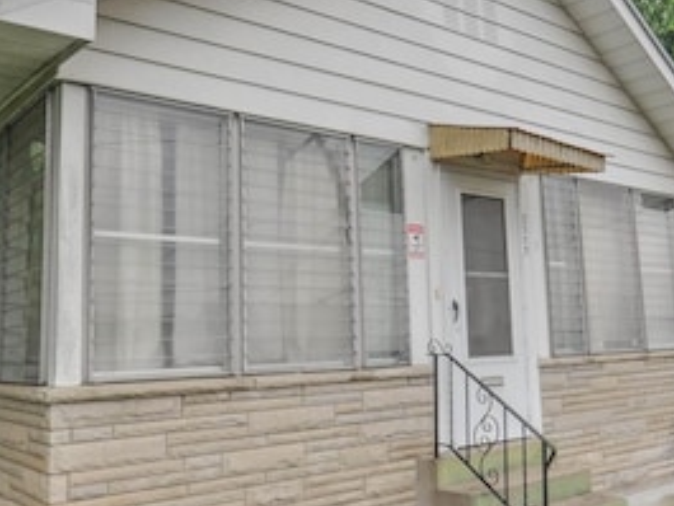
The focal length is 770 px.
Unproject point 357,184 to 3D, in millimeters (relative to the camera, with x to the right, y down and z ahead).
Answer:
(155, -486, 5360)

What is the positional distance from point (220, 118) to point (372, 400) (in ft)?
6.88

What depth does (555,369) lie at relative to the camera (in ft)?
21.4

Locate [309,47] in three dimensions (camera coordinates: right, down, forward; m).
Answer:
(-0.18, -1.39, 5.17)

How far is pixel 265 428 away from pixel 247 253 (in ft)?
3.47

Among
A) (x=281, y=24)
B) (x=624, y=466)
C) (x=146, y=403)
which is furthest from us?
(x=624, y=466)

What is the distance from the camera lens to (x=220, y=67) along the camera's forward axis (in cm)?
475

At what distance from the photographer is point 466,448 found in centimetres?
567

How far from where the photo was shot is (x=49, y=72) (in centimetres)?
430

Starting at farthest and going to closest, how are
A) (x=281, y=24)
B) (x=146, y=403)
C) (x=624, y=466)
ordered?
(x=624, y=466)
(x=281, y=24)
(x=146, y=403)

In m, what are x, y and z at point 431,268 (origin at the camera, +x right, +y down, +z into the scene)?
(0.71, 0.10, 5.71)

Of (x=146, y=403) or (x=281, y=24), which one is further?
(x=281, y=24)

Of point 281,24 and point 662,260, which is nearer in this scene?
point 281,24

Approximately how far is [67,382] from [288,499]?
1.52m

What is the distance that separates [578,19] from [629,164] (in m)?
1.52

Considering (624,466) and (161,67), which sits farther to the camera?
(624,466)

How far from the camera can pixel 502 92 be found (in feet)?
21.0

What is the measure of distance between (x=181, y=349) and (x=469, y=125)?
9.37 feet

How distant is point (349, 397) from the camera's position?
5.08 m

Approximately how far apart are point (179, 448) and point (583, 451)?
12.6 feet

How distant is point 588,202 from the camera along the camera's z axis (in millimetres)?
7091

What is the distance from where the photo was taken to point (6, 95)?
4807 millimetres

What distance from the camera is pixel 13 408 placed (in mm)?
4497
